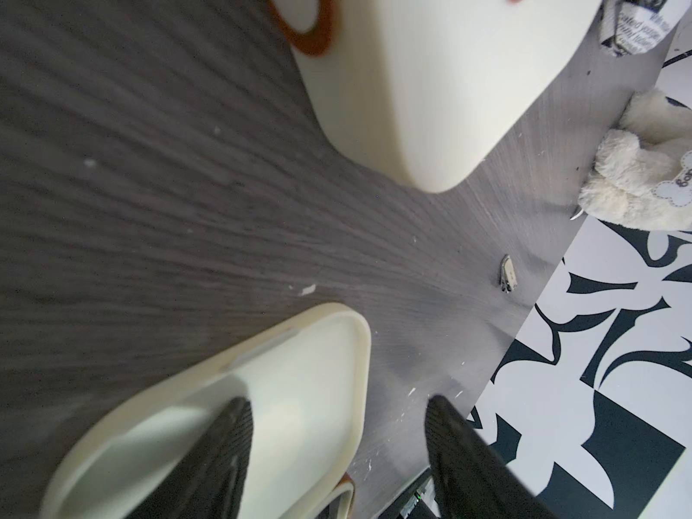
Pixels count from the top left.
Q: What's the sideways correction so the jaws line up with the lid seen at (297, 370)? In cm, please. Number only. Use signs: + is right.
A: -1.2
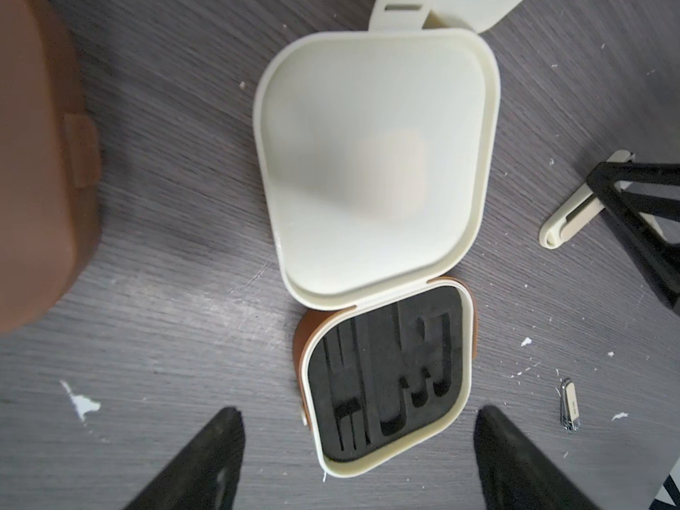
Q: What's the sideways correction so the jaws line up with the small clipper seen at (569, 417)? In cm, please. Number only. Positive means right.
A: 20.7
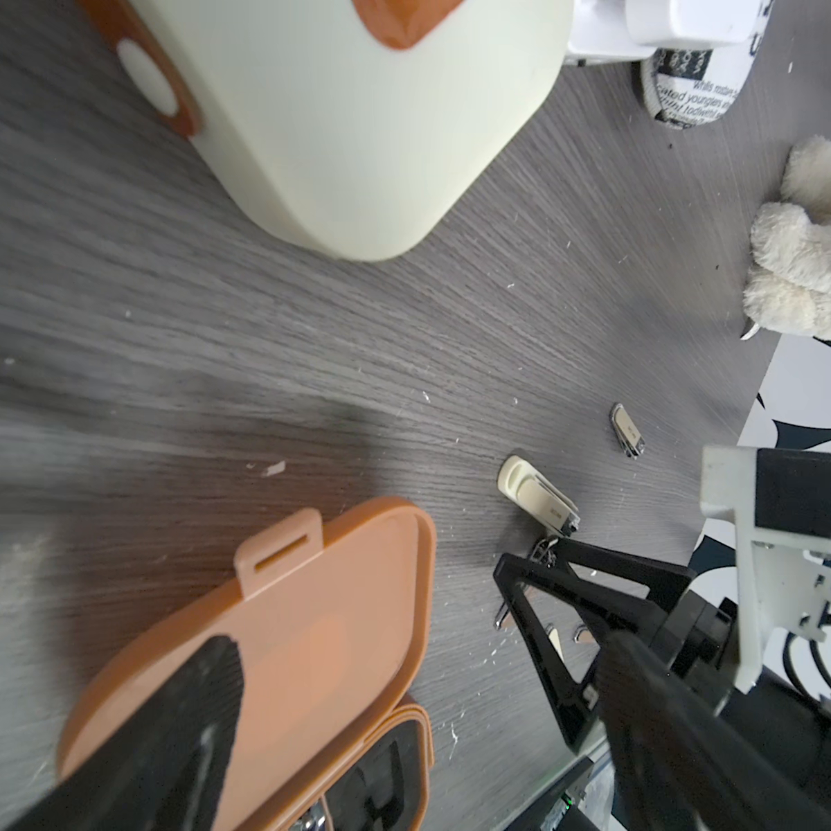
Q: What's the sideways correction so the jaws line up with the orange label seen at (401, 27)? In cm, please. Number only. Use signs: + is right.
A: -0.2
